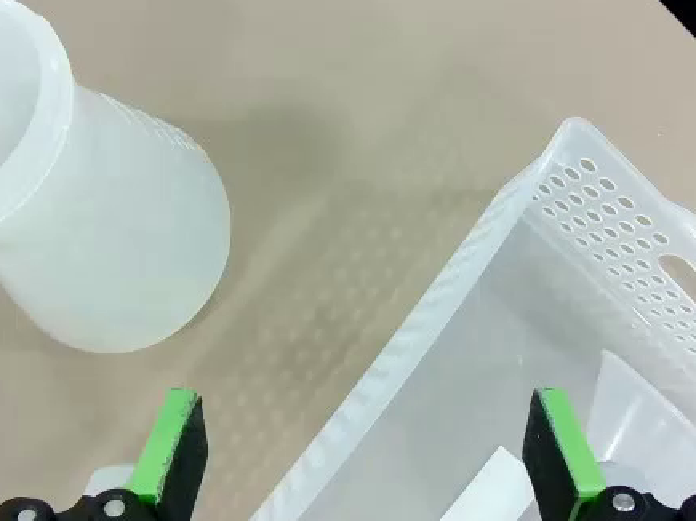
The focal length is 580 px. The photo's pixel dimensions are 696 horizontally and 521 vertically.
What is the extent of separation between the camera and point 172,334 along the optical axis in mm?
250

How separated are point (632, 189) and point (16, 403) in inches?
11.47

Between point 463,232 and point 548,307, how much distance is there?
0.198ft

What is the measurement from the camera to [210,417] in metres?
0.251

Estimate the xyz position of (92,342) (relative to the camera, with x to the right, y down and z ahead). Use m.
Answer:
(-0.107, 0.035, 0.224)

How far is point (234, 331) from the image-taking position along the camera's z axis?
0.257 meters

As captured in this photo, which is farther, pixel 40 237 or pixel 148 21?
pixel 148 21

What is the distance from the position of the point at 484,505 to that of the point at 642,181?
17.3cm

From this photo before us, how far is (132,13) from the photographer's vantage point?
26.0 cm

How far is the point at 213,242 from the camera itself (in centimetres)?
23.9

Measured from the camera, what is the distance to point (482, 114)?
28.7 centimetres

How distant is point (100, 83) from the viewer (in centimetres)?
25.5

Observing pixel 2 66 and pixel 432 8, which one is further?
pixel 432 8

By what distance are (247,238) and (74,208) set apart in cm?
14.5

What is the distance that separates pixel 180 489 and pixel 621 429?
0.262 metres

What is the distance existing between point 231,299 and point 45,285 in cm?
11.7

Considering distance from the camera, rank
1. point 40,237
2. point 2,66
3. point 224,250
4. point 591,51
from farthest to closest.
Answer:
point 591,51, point 224,250, point 40,237, point 2,66

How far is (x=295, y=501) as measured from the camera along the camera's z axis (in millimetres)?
186

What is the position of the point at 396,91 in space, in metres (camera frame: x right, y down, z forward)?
(0.024, -0.084, 0.280)

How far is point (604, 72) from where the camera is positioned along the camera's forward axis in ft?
1.001

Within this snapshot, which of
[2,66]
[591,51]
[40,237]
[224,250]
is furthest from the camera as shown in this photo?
[591,51]

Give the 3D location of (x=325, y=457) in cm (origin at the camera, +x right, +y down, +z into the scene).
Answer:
(-0.8, 6.8, 19.2)

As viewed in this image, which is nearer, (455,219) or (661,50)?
(455,219)
